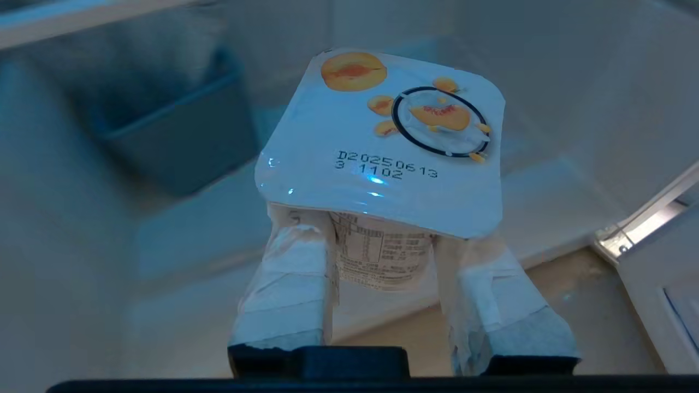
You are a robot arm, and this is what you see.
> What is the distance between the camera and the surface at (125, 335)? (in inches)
8.1in
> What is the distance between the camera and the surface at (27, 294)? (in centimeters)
15.7cm
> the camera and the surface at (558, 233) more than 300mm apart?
No
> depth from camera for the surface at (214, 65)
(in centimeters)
21.2cm
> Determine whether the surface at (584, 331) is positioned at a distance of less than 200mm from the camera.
No
